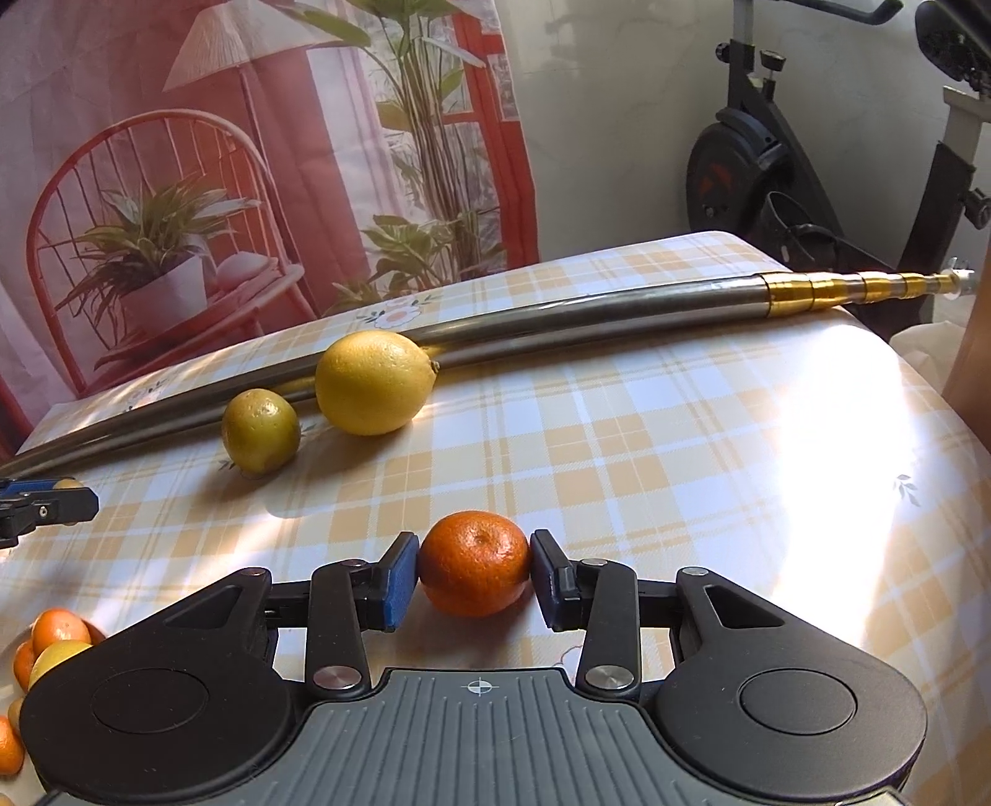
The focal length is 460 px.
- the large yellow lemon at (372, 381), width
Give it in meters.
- 0.058m.
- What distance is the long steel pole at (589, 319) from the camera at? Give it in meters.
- 0.258m.
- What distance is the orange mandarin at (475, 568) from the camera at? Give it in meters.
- 0.130m.
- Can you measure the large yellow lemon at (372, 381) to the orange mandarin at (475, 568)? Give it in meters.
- 0.121m.
